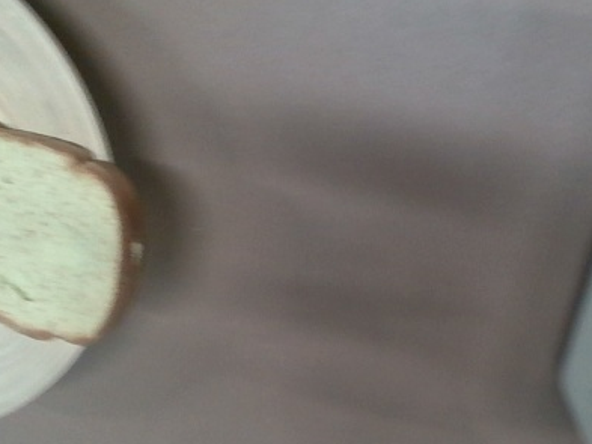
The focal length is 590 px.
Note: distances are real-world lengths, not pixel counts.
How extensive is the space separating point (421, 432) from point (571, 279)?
0.152 metres

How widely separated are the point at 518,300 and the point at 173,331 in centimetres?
23.9

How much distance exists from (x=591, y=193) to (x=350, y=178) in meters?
0.147

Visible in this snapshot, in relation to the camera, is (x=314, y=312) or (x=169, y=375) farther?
(x=169, y=375)

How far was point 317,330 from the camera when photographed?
39.7 centimetres

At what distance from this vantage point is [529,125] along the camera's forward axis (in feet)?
1.097

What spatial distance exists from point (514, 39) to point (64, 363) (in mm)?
349

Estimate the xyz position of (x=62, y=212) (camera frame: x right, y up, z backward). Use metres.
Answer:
(-0.135, 0.005, -0.358)

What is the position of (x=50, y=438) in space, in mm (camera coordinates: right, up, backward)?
(-193, -172, -470)

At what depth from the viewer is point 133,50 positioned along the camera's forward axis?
14.72 inches

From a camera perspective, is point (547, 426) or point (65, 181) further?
point (547, 426)

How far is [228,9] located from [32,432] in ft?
1.167

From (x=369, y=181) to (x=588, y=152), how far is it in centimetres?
13.1

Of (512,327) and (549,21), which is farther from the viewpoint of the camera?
(512,327)

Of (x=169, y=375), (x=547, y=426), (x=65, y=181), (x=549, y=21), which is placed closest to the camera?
(x=549, y=21)

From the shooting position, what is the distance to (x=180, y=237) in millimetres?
400

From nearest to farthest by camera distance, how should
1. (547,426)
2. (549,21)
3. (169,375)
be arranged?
(549,21), (547,426), (169,375)

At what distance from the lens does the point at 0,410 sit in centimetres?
41.5

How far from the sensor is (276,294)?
0.396m

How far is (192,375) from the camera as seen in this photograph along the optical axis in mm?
427

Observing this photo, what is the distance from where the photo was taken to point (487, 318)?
0.369 m

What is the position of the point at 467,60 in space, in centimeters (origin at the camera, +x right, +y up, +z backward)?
(9.9, 9.3, -33.3)

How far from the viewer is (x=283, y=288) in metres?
0.394
